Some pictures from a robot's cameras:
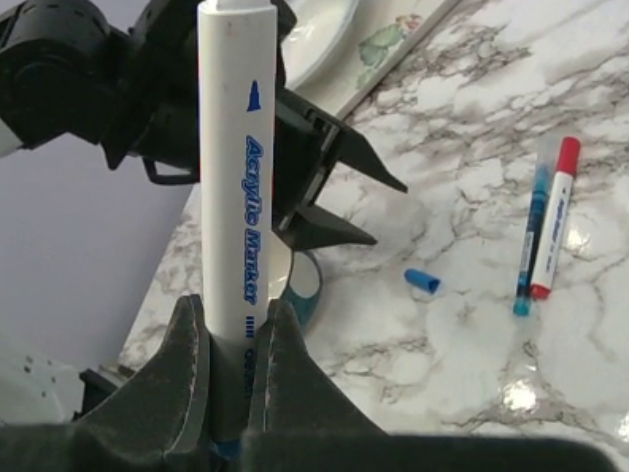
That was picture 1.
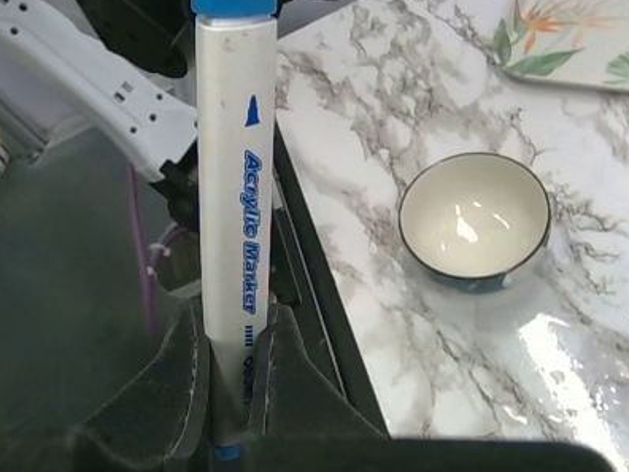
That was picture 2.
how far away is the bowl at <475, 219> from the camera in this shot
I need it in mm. 539
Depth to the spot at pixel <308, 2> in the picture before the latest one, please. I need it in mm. 839
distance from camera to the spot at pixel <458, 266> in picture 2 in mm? 523
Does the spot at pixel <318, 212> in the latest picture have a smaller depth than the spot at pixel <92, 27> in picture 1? No
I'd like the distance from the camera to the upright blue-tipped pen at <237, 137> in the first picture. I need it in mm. 97
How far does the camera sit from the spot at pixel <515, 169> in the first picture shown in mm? 497
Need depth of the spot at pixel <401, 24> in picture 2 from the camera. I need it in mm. 703
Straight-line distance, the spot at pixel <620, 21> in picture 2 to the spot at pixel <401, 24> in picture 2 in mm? 218
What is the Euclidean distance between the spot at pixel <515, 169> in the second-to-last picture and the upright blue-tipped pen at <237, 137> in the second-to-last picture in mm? 435
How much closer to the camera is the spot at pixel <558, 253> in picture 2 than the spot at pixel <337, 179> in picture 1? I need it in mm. 151
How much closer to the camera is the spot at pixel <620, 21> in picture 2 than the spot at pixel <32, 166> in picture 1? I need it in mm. 228
